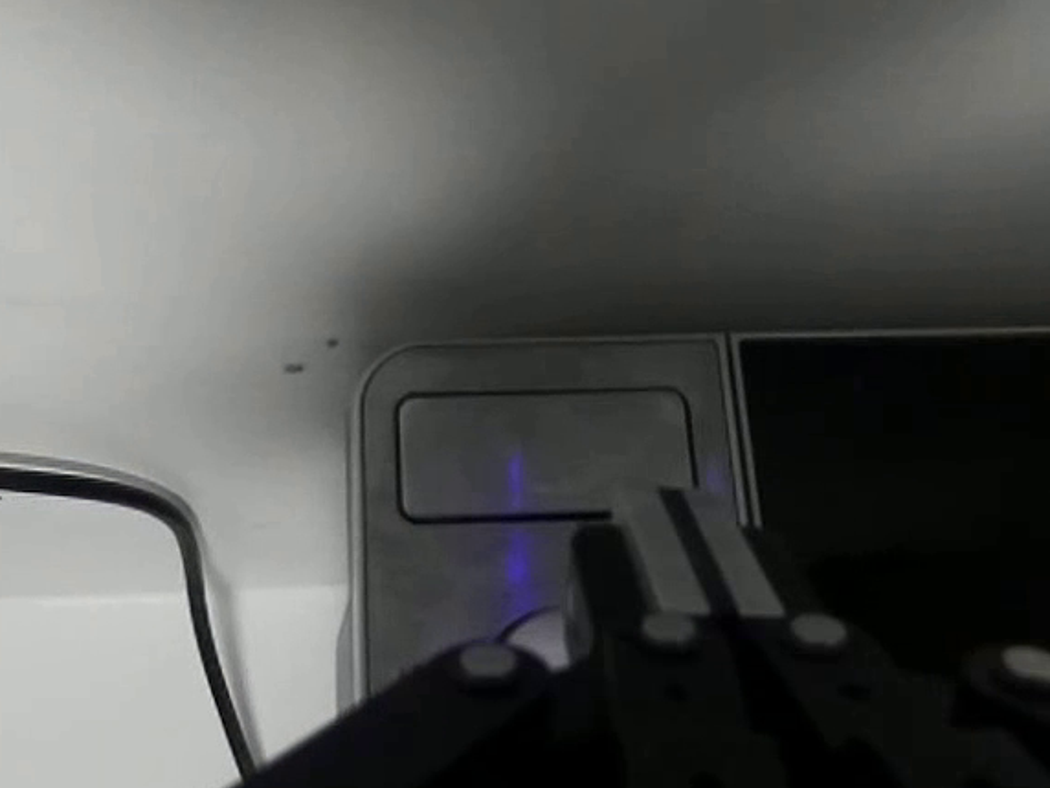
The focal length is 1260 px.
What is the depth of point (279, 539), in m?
0.475
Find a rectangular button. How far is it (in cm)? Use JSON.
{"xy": [520, 452], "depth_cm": 25.6}
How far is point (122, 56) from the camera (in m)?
0.191
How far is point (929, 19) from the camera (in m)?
0.191
